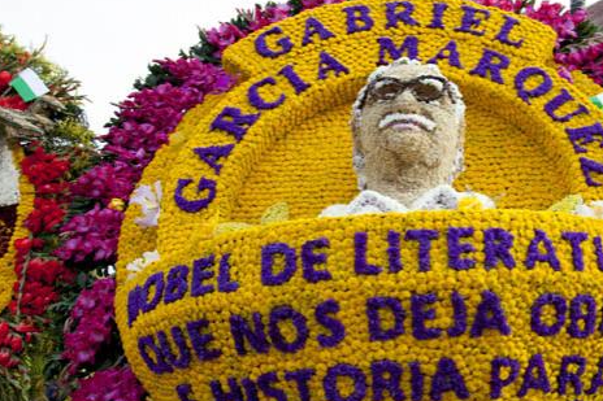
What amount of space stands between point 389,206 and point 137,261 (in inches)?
43.4

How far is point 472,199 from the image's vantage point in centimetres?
304

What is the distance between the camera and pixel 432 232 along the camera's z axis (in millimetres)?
2468

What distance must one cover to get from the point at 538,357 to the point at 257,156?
1.69 m

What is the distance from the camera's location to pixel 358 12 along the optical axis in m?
3.76

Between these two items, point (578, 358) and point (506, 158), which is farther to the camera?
point (506, 158)

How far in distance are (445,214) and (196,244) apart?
96 cm

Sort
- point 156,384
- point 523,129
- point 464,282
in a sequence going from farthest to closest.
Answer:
point 523,129 > point 156,384 > point 464,282

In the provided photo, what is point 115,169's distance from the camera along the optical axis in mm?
3622

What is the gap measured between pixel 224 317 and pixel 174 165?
1.03m

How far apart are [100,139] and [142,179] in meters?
0.43

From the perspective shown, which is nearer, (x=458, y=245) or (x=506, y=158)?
(x=458, y=245)

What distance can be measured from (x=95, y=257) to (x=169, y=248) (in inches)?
19.7

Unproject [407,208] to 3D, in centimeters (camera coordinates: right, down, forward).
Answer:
(48, 3, 323)

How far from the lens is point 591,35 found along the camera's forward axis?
12.1 ft

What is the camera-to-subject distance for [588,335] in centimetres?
245

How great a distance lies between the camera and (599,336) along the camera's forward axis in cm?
246

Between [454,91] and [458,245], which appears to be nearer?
[458,245]

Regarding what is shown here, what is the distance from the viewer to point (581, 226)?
2.51 m

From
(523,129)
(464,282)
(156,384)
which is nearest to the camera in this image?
(464,282)

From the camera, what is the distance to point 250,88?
3.58 m

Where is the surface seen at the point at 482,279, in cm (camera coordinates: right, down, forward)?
(61, 27, 238)

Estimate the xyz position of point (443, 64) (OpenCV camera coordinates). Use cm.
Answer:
(70, -67, 351)
